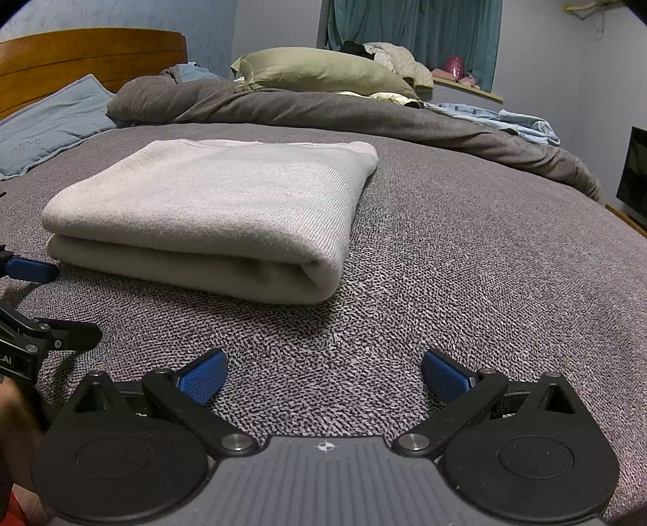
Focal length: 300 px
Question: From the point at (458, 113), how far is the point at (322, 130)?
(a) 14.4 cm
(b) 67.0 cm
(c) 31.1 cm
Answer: (b) 67.0 cm

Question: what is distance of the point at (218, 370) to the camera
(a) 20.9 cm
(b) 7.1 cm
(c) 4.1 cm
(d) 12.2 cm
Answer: (d) 12.2 cm

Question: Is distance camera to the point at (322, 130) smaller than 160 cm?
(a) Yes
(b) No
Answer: (a) Yes

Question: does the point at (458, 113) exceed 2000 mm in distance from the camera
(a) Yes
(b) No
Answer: (b) No

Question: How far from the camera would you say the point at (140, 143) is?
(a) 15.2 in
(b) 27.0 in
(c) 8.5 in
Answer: (b) 27.0 in

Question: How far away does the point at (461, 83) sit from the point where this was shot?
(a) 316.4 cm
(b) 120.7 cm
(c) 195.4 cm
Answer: (c) 195.4 cm

